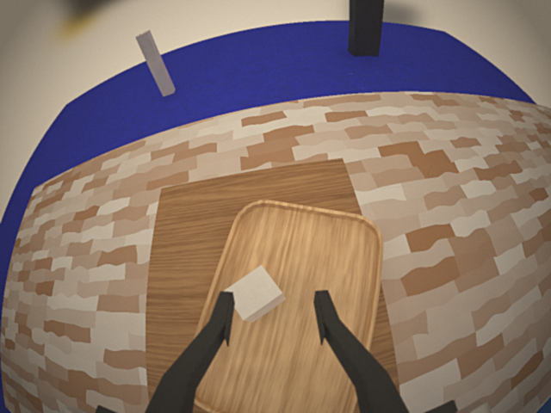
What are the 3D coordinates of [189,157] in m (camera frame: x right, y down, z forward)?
(-0.133, -0.077, 0.336)

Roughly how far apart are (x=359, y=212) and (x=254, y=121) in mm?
224

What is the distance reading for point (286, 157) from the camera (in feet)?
1.013

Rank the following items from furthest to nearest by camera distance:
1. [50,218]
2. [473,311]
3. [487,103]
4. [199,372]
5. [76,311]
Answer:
1. [487,103]
2. [50,218]
3. [76,311]
4. [473,311]
5. [199,372]

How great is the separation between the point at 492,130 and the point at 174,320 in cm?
62.0

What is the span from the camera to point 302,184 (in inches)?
11.06

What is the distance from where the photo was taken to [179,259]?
0.814ft

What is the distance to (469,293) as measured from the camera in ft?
0.593

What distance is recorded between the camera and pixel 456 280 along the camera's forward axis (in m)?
0.193

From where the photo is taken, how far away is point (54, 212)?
1.085ft

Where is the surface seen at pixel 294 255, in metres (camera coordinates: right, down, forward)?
(0.019, 0.051, 0.233)

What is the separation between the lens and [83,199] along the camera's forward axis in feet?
1.087

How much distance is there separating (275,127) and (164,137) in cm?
20.8

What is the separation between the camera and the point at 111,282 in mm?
241

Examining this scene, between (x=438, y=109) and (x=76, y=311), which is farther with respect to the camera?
(x=438, y=109)

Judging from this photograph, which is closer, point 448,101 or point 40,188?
point 448,101

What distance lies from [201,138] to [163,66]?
2.378 metres
